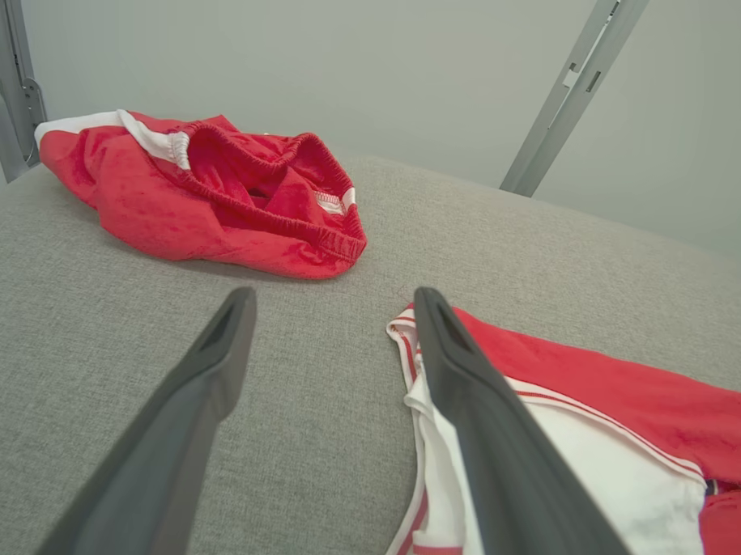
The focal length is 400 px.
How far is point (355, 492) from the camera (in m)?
0.19
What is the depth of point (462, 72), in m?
0.69
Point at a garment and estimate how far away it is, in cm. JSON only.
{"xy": [205, 191], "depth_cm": 26.5}
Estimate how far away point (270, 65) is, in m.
0.72
